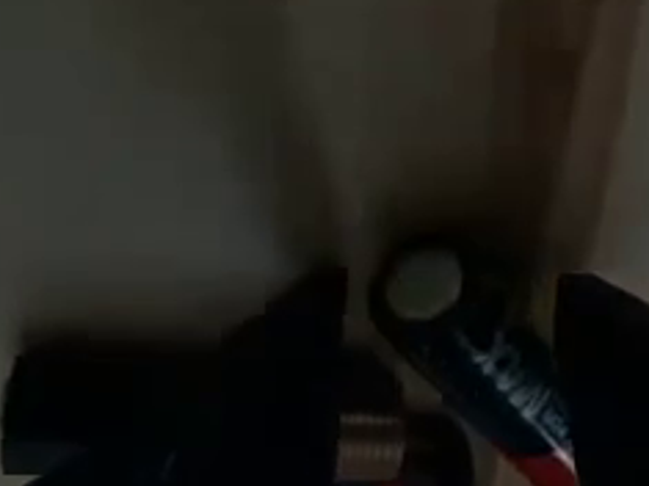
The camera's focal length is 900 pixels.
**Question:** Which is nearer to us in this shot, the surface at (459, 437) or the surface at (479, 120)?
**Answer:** The surface at (479, 120).

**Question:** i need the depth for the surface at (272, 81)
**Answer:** 7.4 centimetres.

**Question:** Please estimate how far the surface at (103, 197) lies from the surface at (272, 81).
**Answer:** 2.1 centimetres.

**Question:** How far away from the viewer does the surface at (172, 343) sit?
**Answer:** 10.2 centimetres.

